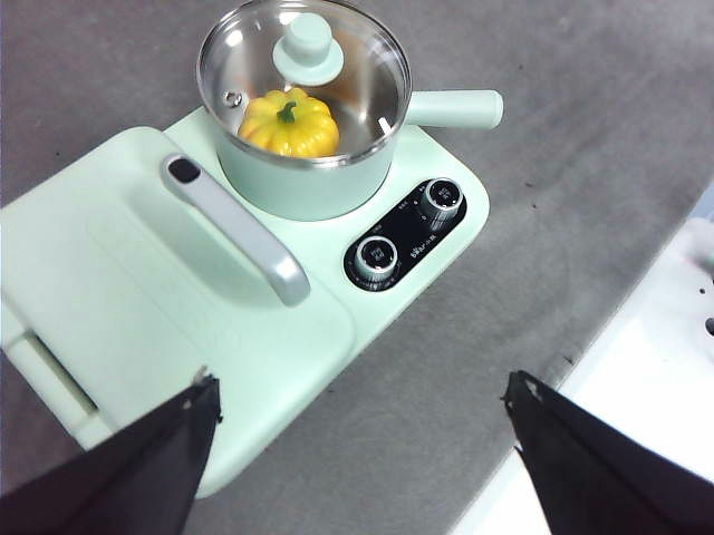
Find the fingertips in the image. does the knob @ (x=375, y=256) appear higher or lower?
In the image, the knob @ (x=375, y=256) appears higher than the fingertips.
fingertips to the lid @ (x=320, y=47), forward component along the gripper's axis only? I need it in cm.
Roughly 26.3 cm.
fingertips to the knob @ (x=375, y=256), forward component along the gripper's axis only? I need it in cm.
Roughly 27.6 cm.
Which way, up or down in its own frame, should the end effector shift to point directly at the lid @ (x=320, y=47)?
You'd move up.
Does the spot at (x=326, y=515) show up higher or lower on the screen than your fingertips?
In the camera image, the spot at (x=326, y=515) appears lower than the fingertips.
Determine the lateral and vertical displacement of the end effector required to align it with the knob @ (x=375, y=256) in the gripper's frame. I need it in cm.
Go 0.7 cm right and 6.2 cm down.
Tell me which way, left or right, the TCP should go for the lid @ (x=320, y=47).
Looks like left.
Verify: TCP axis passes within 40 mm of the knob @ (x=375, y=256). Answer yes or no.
no
